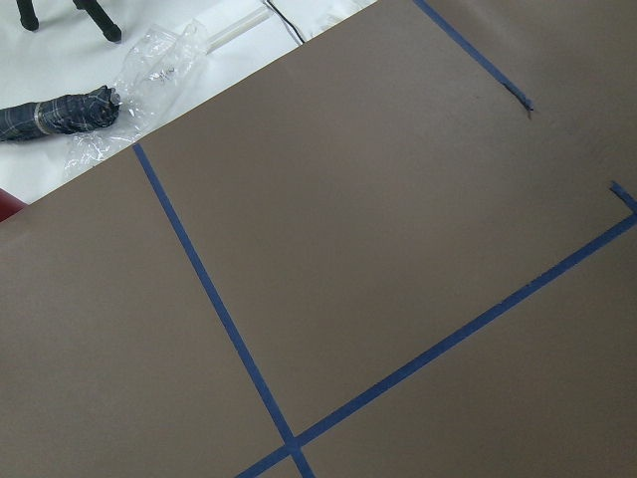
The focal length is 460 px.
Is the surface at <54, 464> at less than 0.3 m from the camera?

No

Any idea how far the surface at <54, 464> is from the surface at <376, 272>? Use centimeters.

Around 36.6 cm, point to point.

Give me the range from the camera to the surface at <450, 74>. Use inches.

The depth is 21.4 in.

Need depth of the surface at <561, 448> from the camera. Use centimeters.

Somewhere near 38.9 cm.

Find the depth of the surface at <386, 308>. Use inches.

Looks like 17.9 in.

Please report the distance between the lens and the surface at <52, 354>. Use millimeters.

489 mm, roughly.

